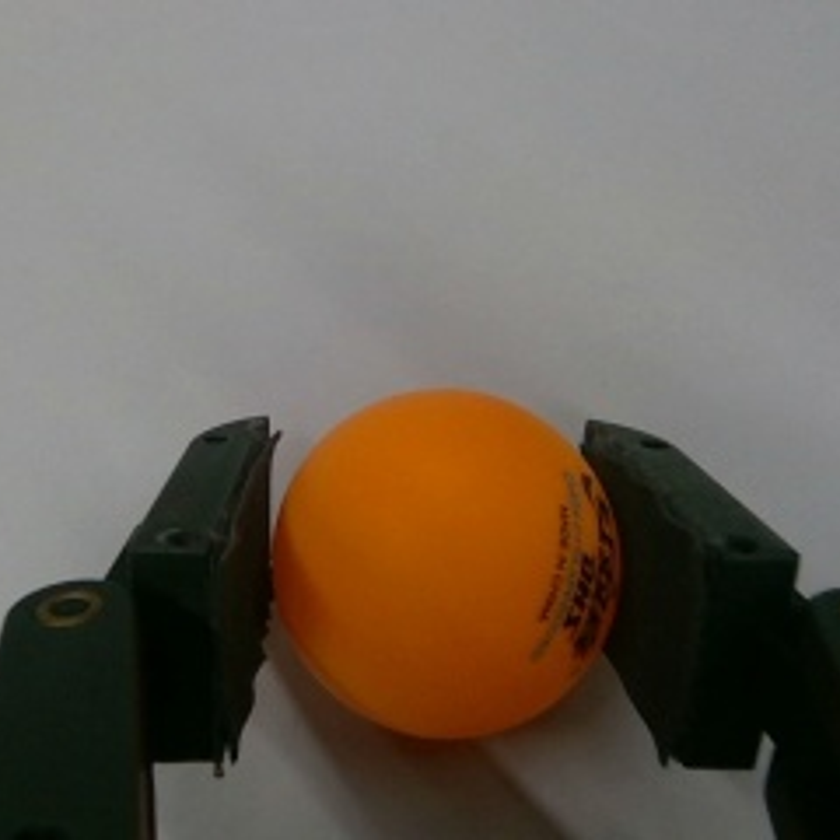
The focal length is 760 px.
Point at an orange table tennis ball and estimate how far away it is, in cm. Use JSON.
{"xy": [446, 540], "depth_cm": 6.6}
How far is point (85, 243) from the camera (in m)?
0.138
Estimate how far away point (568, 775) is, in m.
0.097
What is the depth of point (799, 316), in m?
0.125
